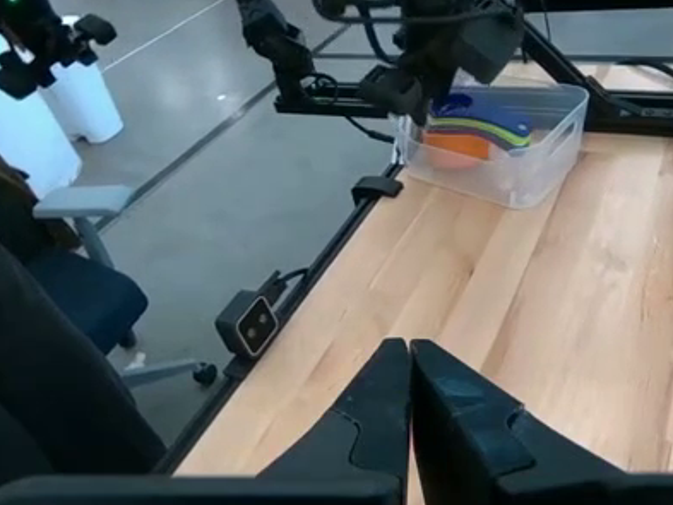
So how far away from us is the point at (x=129, y=74) in this picture, in feet? Format: JSON
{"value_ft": 13.0}
In this picture, how far from the camera is the point at (x=420, y=31), in feet? Format: JSON
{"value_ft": 1.6}
For this image, determine the depth of the basket at (x=504, y=139). In feet, please. Format: JSON
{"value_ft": 1.9}
Tell me how far into the scene the point at (x=175, y=117) sits, measured from the camera. In feet, please. Format: JSON
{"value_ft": 10.6}
Find the distance between the point at (x=478, y=223) and the camera. In feet, please. Format: JSON
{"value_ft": 1.9}
Who's closer to the camera, the point at (x=259, y=254) or the point at (x=132, y=16)? Format: JSON
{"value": "point at (x=259, y=254)"}
Camera distance of the point at (x=189, y=57), in feet? Format: JSON
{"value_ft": 13.0}
Estimate the real-world distance between the point at (x=132, y=16) and the basket at (x=504, y=139). In feet, please. Format: JSON
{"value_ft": 17.6}
